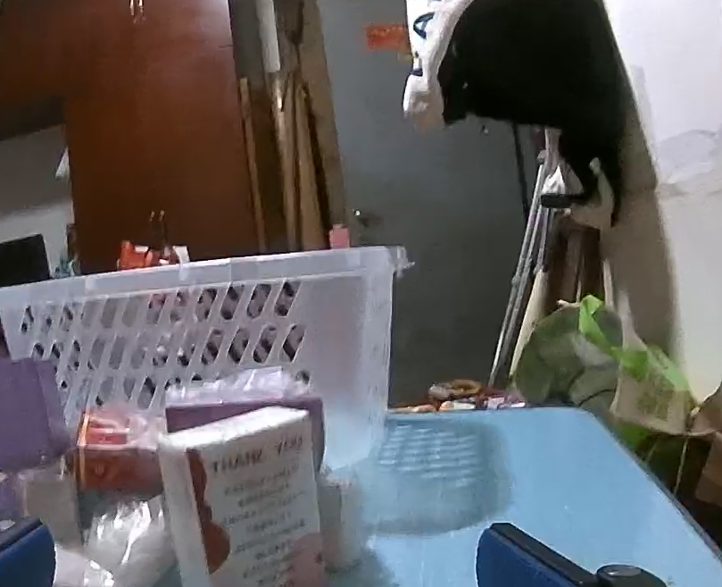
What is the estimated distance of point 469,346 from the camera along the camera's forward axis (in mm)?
2844

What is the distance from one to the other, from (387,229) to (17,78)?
1.794 m

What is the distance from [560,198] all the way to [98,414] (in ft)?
4.432

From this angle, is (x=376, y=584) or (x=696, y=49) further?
(x=696, y=49)

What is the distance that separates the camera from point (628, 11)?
1.203 metres

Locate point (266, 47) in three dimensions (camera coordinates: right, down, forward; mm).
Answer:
(-422, -1186, 3027)

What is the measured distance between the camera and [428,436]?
44.9 cm

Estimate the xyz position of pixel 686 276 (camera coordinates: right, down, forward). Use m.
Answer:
(0.604, -0.045, 1.127)

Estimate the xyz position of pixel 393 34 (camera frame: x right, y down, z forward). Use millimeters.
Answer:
(166, -1148, 2803)

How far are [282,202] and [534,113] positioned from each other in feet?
5.509

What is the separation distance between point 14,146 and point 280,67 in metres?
1.464

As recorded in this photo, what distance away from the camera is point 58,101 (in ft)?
8.827

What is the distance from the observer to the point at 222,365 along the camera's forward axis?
0.385m

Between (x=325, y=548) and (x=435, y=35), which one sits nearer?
(x=325, y=548)

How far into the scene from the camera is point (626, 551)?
0.248m

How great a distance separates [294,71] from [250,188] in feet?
2.625

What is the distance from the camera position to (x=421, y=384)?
286.2 centimetres

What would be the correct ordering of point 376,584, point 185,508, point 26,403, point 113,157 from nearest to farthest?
point 185,508, point 376,584, point 26,403, point 113,157

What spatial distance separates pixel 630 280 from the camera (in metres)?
1.465

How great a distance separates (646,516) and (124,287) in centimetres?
30.9

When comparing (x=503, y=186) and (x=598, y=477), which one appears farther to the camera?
(x=503, y=186)

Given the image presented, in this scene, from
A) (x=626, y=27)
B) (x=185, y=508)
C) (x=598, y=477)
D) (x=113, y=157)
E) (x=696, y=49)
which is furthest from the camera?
(x=113, y=157)

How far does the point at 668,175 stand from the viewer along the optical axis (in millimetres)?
1159
